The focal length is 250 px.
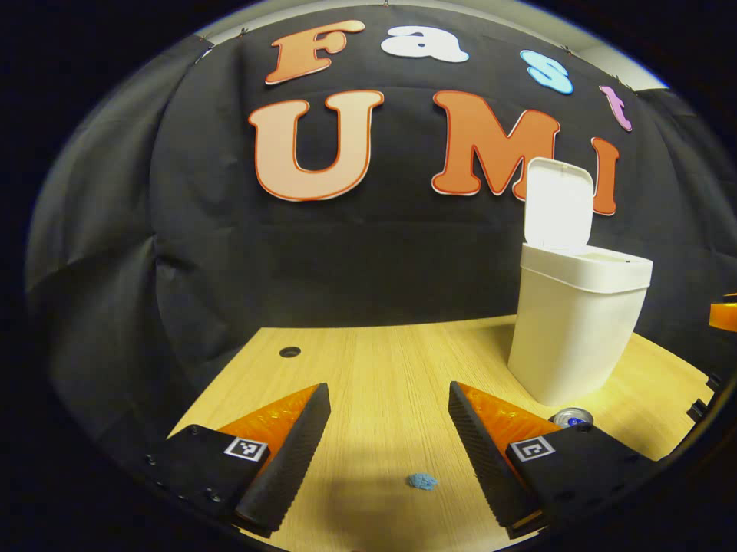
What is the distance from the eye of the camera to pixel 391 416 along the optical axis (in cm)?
33.0

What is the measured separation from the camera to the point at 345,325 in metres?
0.657

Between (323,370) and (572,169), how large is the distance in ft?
2.182

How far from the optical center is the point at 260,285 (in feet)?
1.997

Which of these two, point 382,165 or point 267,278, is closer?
point 382,165

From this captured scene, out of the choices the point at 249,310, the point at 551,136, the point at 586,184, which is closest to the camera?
the point at 586,184

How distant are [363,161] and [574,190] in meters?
0.422

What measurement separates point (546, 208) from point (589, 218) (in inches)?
4.70

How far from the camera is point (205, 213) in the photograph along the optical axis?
478 millimetres

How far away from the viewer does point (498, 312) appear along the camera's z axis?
2.007ft

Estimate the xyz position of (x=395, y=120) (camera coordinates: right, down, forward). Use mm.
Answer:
(48, -368, 413)

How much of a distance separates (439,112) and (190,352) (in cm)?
86.1

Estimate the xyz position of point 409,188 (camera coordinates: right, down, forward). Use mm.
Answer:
(83, -210, 480)

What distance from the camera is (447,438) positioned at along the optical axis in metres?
0.264

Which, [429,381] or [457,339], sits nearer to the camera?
[429,381]

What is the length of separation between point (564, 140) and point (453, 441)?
776mm

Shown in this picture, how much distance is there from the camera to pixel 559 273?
0.860 feet

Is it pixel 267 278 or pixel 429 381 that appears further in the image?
pixel 267 278

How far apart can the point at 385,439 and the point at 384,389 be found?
128 mm

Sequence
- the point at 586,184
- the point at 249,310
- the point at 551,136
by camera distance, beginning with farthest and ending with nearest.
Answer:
1. the point at 249,310
2. the point at 551,136
3. the point at 586,184

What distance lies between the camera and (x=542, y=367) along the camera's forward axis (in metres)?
0.295

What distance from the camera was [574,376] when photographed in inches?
9.26

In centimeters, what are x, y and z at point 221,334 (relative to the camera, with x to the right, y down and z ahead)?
(-40.1, 17.5, 56.1)
